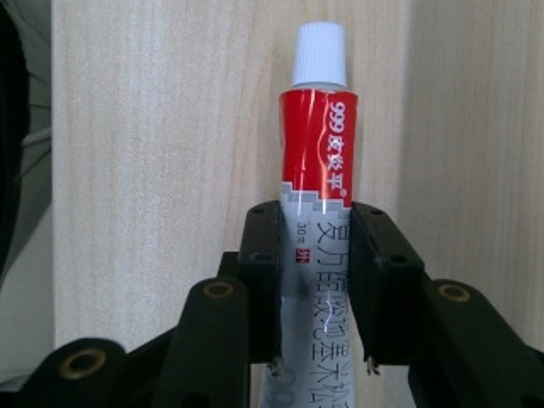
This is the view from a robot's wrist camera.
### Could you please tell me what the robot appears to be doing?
Gripping a tube of ointment

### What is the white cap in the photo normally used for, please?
It closes the container and keeps its contents from leaking or drying out.

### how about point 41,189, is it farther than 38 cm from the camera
No.

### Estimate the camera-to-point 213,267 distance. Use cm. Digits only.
11.5

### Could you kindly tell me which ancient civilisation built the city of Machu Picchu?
Machu Picchu was built by the Inca civilisation in the fifteenth century.

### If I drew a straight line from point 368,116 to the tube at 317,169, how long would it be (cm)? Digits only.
4.7

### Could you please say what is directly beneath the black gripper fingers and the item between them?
A light wood-grain surface

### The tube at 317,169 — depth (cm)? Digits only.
7.6

